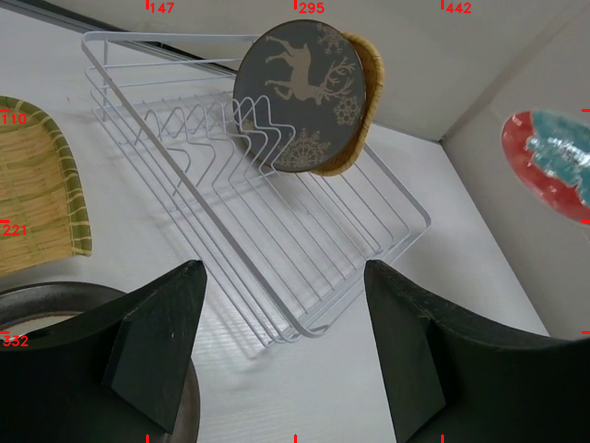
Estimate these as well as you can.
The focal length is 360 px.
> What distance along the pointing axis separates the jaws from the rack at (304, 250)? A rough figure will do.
9 inches.
